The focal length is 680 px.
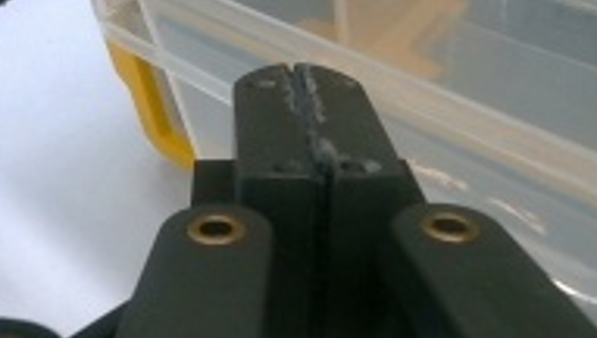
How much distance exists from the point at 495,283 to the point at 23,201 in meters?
0.34

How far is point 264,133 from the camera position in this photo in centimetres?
9.6

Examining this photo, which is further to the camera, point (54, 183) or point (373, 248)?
point (54, 183)

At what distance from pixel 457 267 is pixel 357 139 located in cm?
2.7

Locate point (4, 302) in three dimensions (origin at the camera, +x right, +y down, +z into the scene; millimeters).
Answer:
(-144, 65, 323)

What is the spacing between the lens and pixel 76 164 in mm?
385

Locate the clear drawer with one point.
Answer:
(517, 82)

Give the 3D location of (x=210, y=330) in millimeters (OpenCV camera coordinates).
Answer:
(-8, 15, 62)

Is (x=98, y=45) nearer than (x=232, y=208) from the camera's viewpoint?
No

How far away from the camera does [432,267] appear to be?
0.07 meters

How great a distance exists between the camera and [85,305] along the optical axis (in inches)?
12.56

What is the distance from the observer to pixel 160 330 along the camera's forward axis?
61mm

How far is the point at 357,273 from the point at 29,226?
0.31m

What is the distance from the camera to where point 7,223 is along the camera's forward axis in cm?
35.8

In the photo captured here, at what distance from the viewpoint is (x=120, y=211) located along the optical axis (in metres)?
0.36

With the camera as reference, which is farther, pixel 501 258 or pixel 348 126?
pixel 348 126

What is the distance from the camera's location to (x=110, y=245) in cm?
34.3
